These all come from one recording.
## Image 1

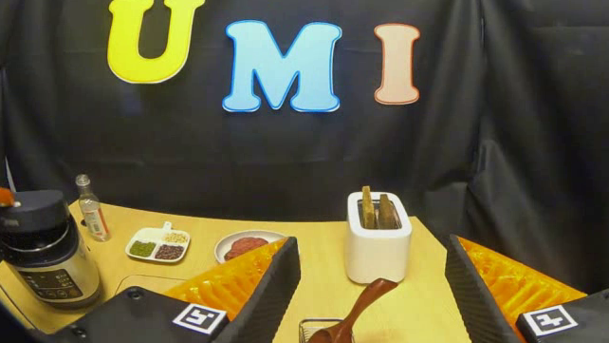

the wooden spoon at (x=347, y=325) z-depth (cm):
38.1
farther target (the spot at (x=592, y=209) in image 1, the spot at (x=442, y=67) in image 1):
spot at (x=442, y=67) in image 1
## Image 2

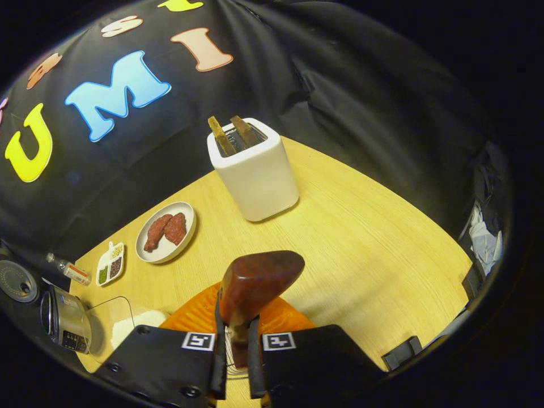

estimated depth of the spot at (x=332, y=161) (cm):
43.0
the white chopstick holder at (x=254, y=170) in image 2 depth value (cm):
26.8
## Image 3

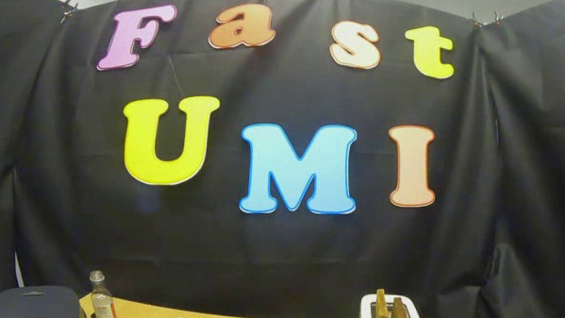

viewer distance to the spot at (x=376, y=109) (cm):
99.5
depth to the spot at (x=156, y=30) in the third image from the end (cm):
77.2
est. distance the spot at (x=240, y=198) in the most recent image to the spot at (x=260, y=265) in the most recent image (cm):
24.6
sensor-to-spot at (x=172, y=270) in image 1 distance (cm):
62.8
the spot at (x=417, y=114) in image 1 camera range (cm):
99.4
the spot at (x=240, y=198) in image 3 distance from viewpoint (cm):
92.5
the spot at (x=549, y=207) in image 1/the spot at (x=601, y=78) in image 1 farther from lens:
spot at (x=549, y=207) in image 1
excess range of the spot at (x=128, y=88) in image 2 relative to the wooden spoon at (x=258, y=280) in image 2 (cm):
28.4
